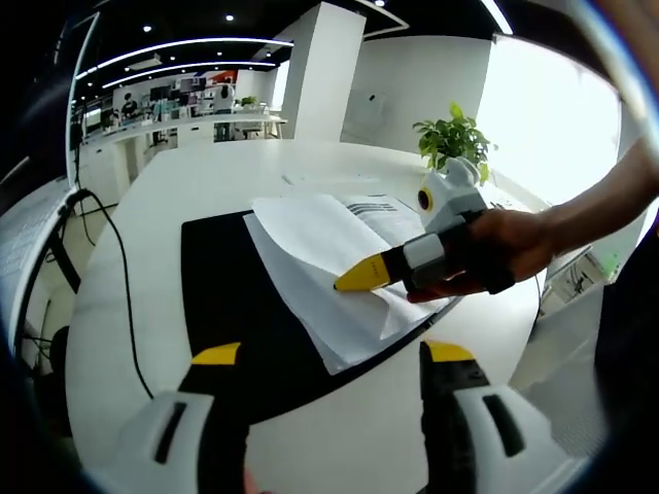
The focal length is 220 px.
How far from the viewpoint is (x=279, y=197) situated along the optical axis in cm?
42.9

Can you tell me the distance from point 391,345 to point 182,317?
22.3 centimetres

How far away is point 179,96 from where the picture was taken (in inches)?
112.29

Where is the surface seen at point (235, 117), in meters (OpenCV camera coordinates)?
(-1.138, -1.520, 2.037)

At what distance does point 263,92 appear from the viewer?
206.64 inches

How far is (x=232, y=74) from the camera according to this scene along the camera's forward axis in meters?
4.294

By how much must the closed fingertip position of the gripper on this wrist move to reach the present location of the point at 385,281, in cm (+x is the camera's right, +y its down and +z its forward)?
(4.3, -2.8, 6.9)

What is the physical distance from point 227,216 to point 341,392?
0.321 m

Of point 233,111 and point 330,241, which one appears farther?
point 233,111

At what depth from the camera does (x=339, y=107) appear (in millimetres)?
2599

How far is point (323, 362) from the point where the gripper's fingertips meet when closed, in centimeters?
8.0

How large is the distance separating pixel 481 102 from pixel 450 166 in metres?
2.663

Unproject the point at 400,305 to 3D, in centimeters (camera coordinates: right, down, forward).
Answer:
(8.1, 6.9, 24.3)

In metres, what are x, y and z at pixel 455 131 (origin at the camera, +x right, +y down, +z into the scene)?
(0.524, -0.492, 0.716)

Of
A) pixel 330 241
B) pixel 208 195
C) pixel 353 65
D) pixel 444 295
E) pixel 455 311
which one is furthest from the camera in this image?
pixel 353 65

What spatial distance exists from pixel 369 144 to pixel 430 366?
140.03 inches

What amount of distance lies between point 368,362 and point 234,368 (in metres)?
0.144

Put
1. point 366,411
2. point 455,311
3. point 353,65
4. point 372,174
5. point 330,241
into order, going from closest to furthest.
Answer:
point 366,411 < point 455,311 < point 330,241 < point 372,174 < point 353,65

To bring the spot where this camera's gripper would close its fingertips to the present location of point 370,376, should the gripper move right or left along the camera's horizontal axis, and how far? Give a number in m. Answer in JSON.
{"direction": "right", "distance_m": 0.032}

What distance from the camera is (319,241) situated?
322mm

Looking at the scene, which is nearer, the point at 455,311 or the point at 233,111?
the point at 455,311

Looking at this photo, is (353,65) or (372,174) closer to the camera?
(372,174)

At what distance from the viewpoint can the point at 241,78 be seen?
4594mm

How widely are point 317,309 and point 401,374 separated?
112mm

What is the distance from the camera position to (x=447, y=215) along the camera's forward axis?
19.5 centimetres

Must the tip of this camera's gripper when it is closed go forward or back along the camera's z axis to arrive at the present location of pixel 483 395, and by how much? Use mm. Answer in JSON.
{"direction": "back", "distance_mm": 68}

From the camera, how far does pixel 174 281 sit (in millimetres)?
213
